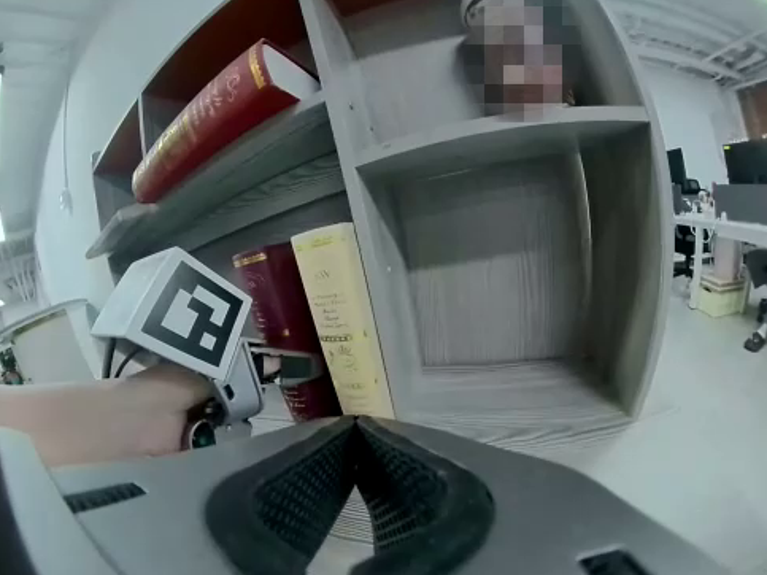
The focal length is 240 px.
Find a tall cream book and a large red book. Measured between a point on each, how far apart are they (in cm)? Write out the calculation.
Tall cream book: pixel (327, 258), depth ≈ 17.6 cm
Large red book: pixel (200, 131), depth ≈ 17.0 cm
Gap in the image plane ≈ 17.6 cm
Depth gap = 17.6 - 17.0 = 0.6 cm
Total distance = sqrt(gap in the image plane^2 + depth gap^2) = sqrt(17.6^2 + 0.6^2) = 17.6 cm
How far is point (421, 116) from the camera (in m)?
0.250
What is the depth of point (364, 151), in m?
0.166
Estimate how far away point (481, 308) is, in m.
0.299
